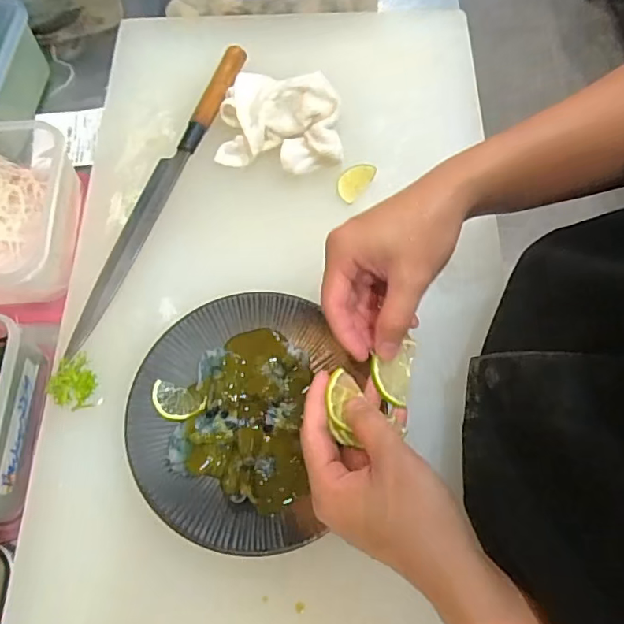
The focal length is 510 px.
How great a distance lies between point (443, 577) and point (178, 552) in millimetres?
209

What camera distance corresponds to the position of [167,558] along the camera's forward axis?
380 mm

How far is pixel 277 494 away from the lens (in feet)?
1.248

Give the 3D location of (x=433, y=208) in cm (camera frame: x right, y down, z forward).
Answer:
(7.6, -6.5, 32.0)

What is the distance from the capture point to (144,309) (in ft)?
1.478

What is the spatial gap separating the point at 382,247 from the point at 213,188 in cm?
23.6

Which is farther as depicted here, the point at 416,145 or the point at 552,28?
the point at 552,28

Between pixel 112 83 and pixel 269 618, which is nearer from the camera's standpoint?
pixel 269 618

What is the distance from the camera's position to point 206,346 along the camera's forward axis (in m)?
0.424

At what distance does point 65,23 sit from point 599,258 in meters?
0.625

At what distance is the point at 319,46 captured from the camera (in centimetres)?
56.5

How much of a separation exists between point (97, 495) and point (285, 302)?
0.690 feet

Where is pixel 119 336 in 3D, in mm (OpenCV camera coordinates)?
(-166, 21, 441)

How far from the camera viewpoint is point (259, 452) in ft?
1.279

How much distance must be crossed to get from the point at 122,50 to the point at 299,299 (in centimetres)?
36.2

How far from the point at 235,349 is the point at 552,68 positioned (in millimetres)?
1706

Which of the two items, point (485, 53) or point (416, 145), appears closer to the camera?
point (416, 145)

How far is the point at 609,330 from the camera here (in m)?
0.292

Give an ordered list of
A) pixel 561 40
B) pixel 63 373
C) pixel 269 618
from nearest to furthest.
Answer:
pixel 269 618
pixel 63 373
pixel 561 40

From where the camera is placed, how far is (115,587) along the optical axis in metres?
0.375

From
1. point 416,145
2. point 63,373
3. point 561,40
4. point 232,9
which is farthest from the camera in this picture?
point 561,40

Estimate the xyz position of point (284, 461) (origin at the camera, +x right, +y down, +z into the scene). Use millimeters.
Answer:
(-21, 113, 389)

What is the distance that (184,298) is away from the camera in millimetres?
454
